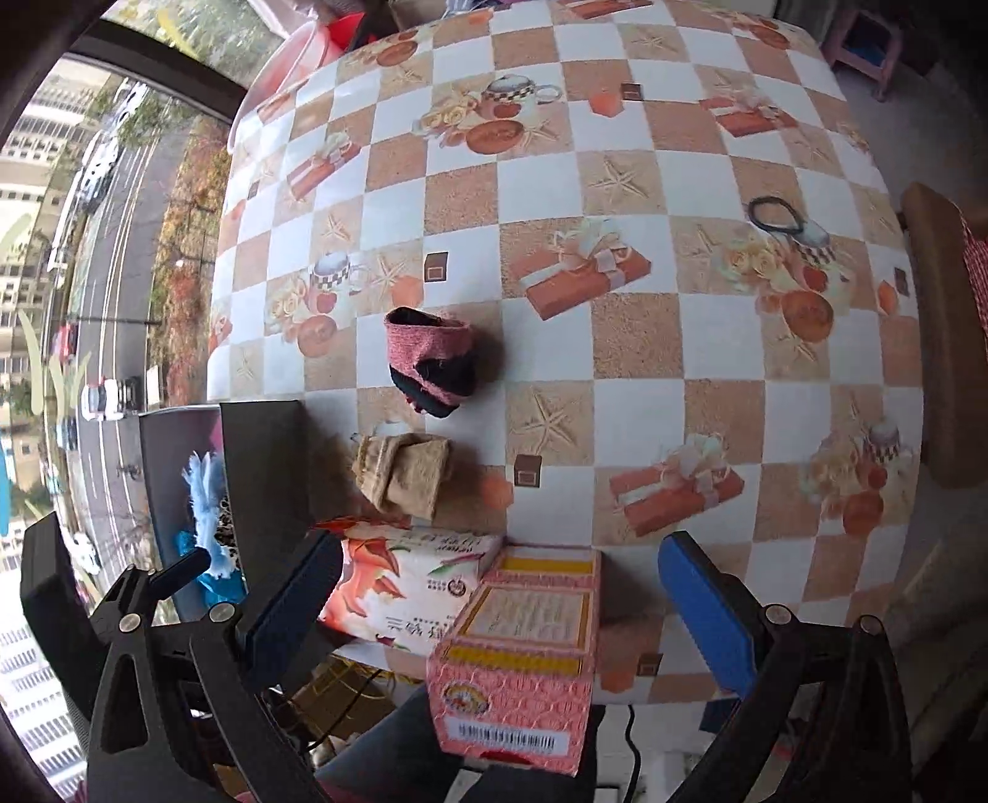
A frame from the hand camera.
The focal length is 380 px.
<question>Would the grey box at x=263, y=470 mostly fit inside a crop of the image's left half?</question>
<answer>yes</answer>
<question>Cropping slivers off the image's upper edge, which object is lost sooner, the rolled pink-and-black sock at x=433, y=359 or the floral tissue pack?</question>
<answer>the rolled pink-and-black sock</answer>
